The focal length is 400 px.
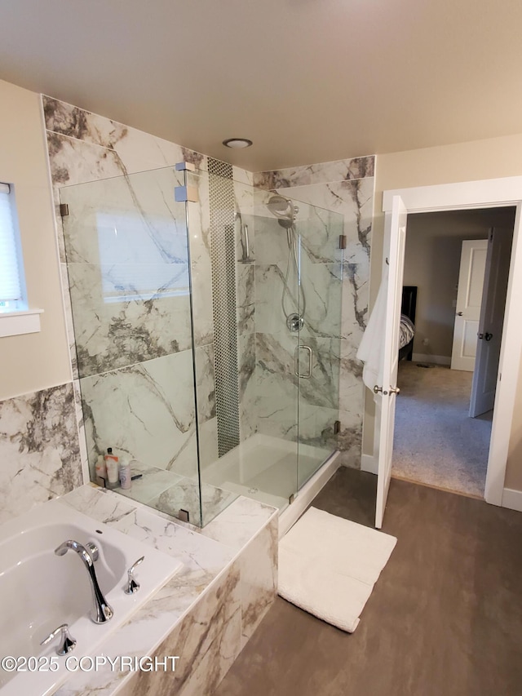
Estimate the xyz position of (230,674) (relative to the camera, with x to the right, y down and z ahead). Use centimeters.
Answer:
(-13, 135, 163)

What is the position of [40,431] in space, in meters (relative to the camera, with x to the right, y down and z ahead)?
(-1.07, 0.40, 1.92)

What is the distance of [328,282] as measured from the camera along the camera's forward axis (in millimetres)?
3061

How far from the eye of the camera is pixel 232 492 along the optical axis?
218 cm

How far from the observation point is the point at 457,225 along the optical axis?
20.1 ft

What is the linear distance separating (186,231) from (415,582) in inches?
84.6

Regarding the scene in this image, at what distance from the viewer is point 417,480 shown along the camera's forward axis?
3.10 meters

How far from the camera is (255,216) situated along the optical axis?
10.1 feet

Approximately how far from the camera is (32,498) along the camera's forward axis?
1.93m

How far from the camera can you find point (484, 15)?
1.22 m

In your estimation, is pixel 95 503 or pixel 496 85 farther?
pixel 95 503

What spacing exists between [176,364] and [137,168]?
116 centimetres

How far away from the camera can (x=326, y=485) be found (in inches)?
120

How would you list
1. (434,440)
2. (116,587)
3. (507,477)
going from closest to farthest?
(116,587), (507,477), (434,440)

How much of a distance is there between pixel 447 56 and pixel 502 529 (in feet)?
8.51

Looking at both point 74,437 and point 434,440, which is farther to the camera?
point 434,440

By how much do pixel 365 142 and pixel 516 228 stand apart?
1079mm

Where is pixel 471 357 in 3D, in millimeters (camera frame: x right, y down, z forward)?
(3256, 151, 6105)

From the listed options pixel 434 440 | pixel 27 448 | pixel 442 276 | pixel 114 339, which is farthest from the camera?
pixel 442 276

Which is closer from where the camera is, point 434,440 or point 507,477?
point 507,477

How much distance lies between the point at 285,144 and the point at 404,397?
3620 mm

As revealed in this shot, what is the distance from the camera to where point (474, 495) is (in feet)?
9.41

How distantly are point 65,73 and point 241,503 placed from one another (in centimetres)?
206
